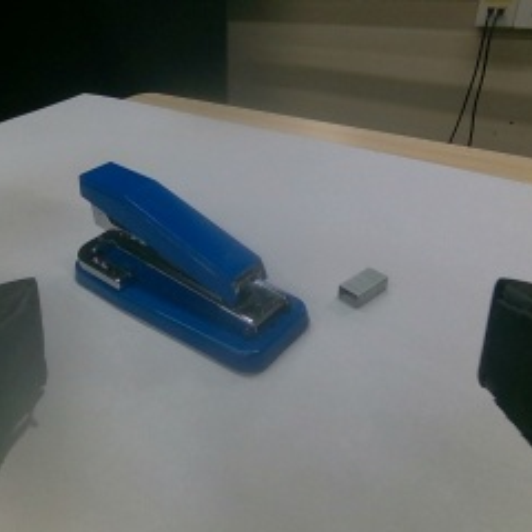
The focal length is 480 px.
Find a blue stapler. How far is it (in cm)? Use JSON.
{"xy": [167, 267], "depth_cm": 23.9}
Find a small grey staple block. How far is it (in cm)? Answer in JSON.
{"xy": [364, 284], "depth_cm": 24.3}
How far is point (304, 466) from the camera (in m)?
0.171
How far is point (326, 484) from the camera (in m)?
0.165
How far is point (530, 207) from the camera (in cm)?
30.3
